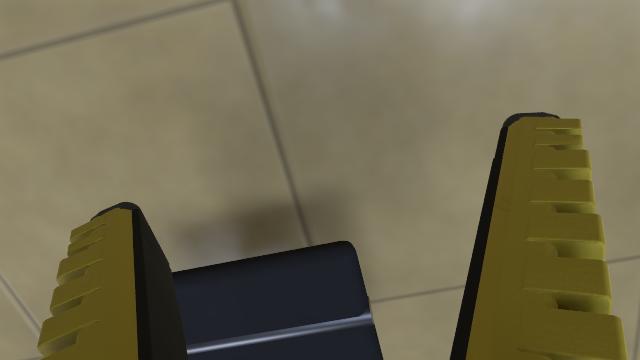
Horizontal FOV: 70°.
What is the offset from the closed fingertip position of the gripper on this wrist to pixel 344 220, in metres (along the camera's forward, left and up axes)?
(0.533, -0.036, -0.054)

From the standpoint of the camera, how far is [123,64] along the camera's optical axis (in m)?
0.56

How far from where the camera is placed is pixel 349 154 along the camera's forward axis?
24.47 inches

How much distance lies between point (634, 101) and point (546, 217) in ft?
2.04

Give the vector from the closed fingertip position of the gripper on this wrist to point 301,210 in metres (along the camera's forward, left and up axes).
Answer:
(0.526, 0.027, -0.038)

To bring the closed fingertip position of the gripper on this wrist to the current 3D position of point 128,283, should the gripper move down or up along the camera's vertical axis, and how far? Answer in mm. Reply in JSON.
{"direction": "down", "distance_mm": 17}

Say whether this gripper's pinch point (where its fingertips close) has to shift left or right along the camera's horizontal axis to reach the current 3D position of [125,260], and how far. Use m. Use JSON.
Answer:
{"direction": "left", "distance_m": 0.048}

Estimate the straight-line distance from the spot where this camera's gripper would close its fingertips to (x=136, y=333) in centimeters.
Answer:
6.7

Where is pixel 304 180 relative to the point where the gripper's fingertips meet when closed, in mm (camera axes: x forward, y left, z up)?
(501, 22, 6)

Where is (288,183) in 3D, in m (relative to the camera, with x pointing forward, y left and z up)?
(0.644, 0.044, -0.005)

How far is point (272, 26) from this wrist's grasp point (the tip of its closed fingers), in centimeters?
44.7

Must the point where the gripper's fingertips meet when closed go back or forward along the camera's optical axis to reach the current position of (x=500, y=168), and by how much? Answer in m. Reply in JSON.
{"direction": "back", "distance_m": 0.034}

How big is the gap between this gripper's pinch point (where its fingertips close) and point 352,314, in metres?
0.44

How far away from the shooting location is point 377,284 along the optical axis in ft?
2.40

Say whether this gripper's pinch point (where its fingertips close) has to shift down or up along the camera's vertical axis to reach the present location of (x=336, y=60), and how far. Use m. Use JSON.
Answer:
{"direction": "up", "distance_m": 0.153}

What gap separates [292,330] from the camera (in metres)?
0.56

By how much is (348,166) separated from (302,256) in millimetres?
164

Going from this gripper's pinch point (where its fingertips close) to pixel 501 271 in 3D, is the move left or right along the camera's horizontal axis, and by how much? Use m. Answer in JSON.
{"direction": "right", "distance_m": 0.030}

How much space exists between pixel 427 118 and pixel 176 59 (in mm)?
326

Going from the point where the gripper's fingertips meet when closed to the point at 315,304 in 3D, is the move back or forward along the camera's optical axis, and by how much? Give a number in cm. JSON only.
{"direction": "forward", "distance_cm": 40.6}
